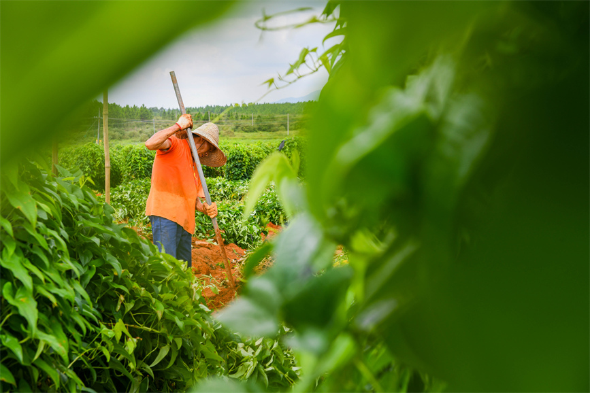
Question: Ignoring perspective, which is bigger, the digging tool or the straw hat?
Answer: the digging tool

Question: How far from the camera would you say the denim trousers is?
Answer: about 14.6 ft

